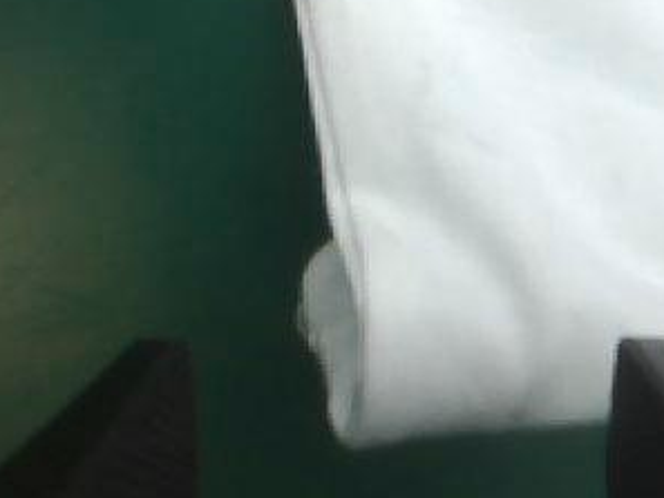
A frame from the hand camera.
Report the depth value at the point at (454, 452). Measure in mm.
About 180 millimeters
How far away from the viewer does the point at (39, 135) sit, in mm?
About 173 millimeters
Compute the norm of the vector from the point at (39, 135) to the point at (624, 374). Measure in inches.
About 4.0 inches
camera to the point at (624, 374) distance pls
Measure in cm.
About 11.1 centimeters
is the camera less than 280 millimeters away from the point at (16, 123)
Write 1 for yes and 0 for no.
1
